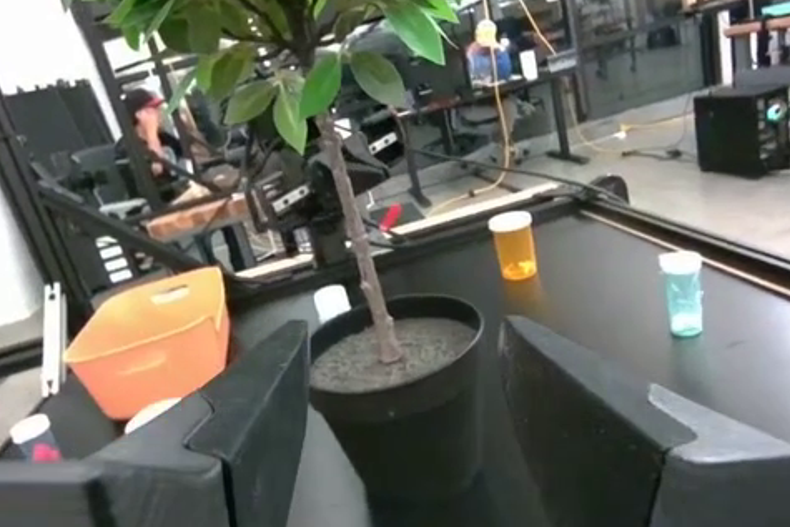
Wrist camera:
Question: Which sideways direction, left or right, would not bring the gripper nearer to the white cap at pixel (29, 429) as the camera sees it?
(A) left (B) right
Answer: B

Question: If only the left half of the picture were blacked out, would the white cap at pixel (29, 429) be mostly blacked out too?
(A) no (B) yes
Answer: B

